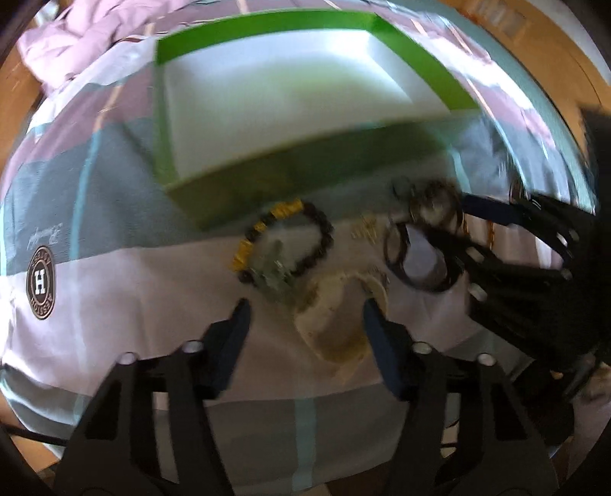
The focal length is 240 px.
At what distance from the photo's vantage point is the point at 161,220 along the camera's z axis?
16.5 cm

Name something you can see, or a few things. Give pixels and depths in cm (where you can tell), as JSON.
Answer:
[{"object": "cream bangle", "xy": [336, 324]}, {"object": "bedspread", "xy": [114, 275], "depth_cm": 14.8}, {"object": "green box", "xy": [237, 187], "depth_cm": 13.2}]

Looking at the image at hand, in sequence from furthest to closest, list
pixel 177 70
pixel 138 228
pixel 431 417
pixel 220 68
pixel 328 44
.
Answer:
pixel 328 44 > pixel 220 68 > pixel 177 70 > pixel 138 228 > pixel 431 417

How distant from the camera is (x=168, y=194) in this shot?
0.10 m

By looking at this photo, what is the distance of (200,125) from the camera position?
19.1cm

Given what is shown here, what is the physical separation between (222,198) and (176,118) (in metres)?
0.14

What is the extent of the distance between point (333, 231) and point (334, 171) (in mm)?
46

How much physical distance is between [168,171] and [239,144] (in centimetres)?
9.1

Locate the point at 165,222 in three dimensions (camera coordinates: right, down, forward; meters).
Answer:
(-0.113, -0.017, 0.166)

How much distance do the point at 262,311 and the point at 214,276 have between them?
0.143ft

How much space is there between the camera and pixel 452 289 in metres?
0.18

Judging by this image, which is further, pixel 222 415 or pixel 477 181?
pixel 477 181

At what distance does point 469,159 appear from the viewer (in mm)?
227

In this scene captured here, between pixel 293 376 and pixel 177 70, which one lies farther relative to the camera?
pixel 177 70

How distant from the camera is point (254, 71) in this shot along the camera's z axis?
0.714 feet

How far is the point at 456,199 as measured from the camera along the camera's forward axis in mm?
207

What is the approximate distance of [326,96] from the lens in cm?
21.8

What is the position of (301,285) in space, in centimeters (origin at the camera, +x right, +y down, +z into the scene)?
(-0.3, 3.1, 16.9)
